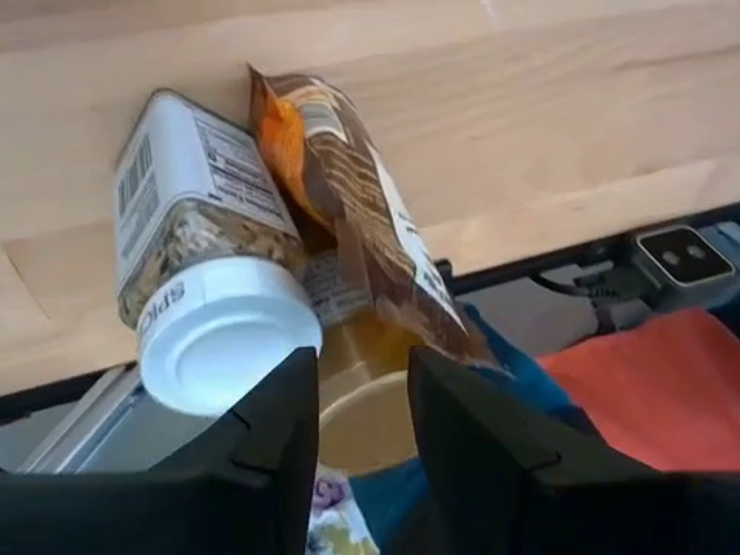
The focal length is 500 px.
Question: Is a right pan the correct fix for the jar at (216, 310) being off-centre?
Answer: no

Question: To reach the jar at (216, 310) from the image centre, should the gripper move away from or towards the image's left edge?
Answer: towards

